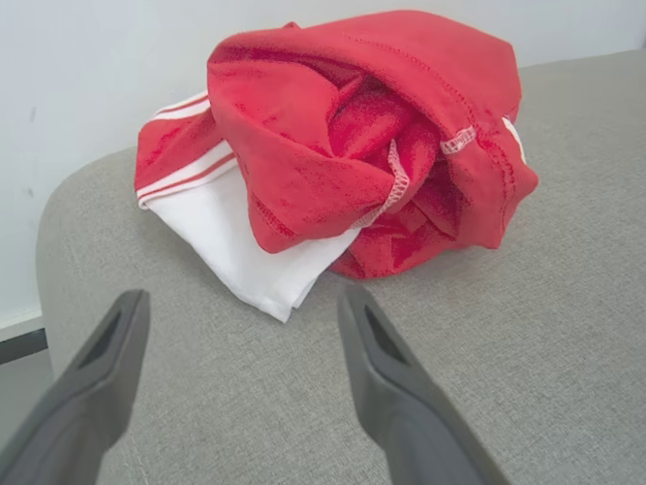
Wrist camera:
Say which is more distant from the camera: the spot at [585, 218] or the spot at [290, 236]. The spot at [585, 218]
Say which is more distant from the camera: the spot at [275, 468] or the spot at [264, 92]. The spot at [264, 92]
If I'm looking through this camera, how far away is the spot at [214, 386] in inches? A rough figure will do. Approx. 9 in
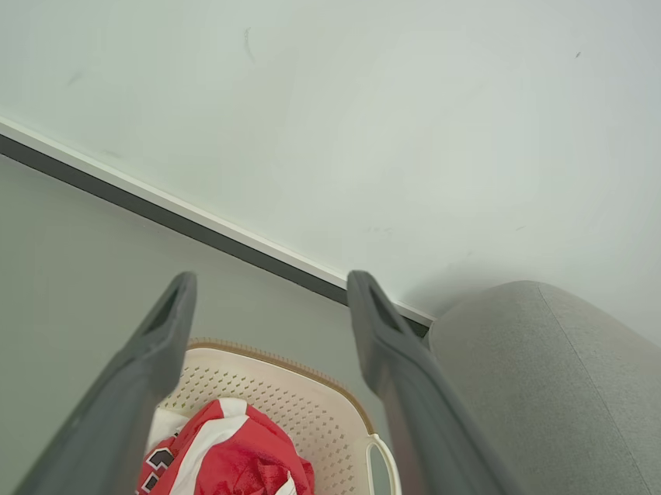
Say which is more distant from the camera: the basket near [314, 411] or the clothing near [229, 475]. The basket
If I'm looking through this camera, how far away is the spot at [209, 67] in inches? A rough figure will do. Approx. 21 in
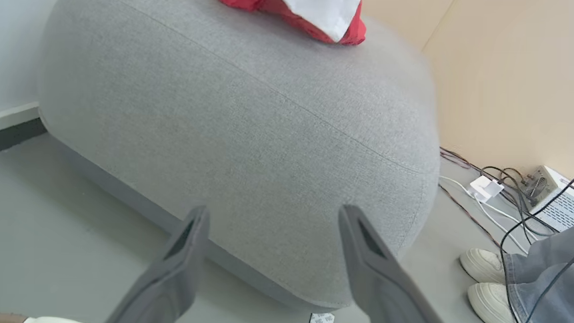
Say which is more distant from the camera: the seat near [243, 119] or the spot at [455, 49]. The spot at [455, 49]
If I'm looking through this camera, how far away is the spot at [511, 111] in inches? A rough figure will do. Approx. 55 in
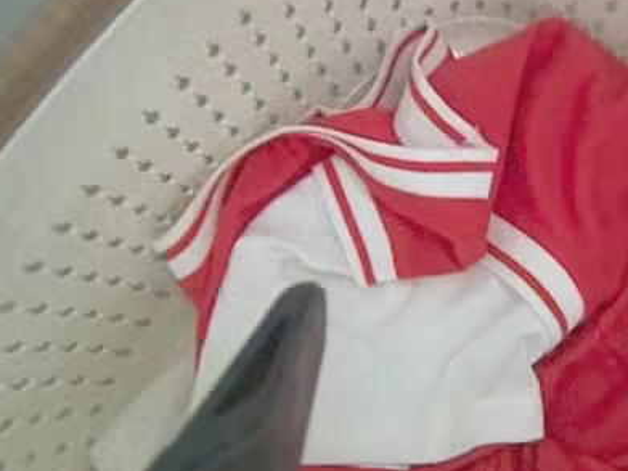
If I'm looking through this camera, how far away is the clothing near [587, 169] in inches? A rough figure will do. Approx. 8 in
